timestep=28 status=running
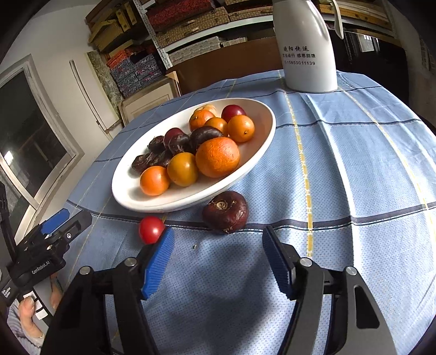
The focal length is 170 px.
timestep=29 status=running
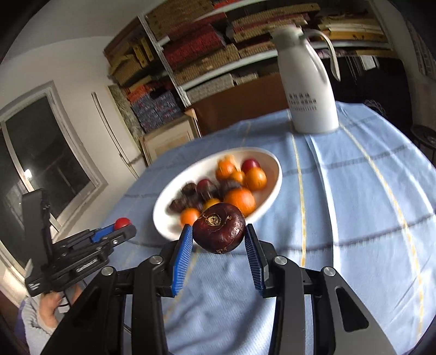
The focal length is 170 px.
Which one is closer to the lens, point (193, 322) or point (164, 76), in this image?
Point (193, 322), I think.

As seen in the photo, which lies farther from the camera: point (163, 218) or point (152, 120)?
point (152, 120)

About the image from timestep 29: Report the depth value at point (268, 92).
Looks like 102.1cm.

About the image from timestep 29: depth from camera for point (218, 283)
18.4cm or so.

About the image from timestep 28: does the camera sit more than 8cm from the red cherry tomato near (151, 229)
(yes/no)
Yes.

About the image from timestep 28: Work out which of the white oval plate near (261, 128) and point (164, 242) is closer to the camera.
That's point (164, 242).

